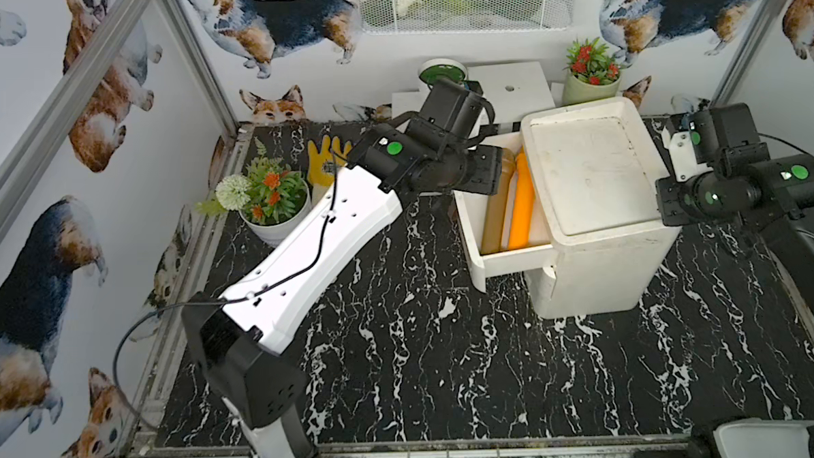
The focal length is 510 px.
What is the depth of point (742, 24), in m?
1.088
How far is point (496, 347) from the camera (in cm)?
88.9
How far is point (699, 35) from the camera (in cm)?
110.5
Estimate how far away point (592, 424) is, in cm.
81.4
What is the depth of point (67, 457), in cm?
72.4
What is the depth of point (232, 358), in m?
0.420
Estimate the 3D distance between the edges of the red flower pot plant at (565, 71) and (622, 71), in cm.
10.7
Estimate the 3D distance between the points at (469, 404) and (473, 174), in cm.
41.1
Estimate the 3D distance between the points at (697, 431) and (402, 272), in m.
0.545
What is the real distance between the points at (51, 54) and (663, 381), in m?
1.067
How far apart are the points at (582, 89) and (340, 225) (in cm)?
62.9
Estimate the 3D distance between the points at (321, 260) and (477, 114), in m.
0.240
